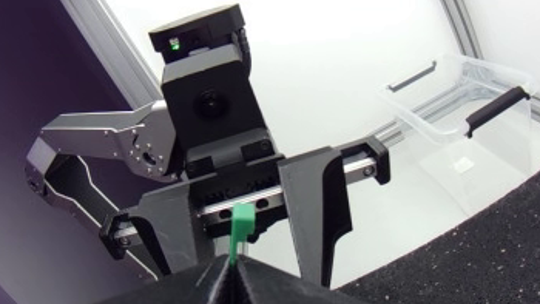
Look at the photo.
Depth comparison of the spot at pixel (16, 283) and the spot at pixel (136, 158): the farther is the spot at pixel (16, 283).
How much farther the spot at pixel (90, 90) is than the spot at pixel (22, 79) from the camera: 0.658 m.
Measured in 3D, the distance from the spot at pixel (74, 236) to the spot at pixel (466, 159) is 1.776 m.
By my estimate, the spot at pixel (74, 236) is 1.602 m from the camera.
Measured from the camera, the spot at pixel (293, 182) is 0.153 m away.
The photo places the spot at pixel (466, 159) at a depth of 0.600 m.
